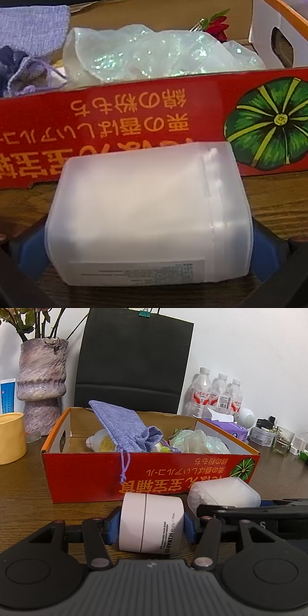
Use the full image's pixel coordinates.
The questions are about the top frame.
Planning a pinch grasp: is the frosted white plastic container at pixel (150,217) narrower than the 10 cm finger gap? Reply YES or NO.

YES

